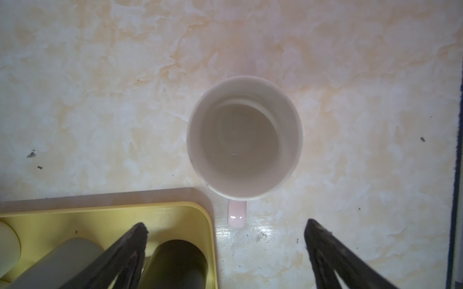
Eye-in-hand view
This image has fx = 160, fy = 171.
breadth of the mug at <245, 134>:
0.080 m.
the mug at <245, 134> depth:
0.211 m.
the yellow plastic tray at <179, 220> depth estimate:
0.219 m.
